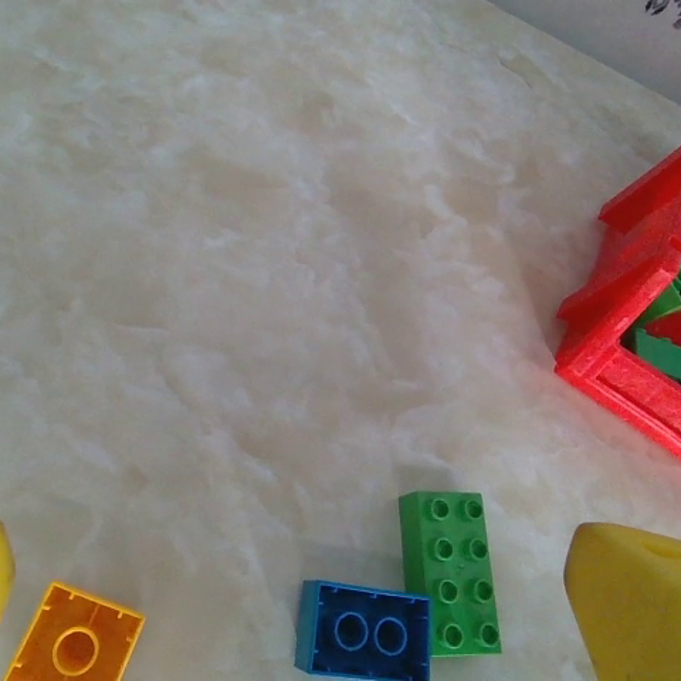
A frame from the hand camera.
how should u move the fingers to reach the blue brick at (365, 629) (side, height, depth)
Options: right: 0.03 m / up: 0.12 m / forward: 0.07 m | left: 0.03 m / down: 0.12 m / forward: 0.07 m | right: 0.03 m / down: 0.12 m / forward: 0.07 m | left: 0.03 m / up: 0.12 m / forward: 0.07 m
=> right: 0.03 m / down: 0.12 m / forward: 0.07 m
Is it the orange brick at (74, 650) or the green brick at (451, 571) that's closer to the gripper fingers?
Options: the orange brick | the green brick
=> the orange brick
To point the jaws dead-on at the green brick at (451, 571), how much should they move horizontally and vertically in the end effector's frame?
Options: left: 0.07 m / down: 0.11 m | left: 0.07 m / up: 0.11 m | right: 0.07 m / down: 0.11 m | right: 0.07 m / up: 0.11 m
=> right: 0.07 m / down: 0.11 m
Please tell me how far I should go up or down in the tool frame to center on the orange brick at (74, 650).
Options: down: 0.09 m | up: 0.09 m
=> down: 0.09 m
